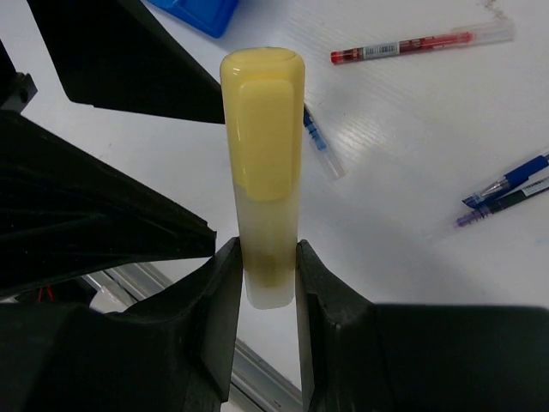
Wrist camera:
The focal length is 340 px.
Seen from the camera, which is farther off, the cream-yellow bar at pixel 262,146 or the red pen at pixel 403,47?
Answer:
red pen
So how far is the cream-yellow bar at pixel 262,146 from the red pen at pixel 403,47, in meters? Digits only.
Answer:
0.239
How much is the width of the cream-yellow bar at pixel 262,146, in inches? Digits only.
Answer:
0.9
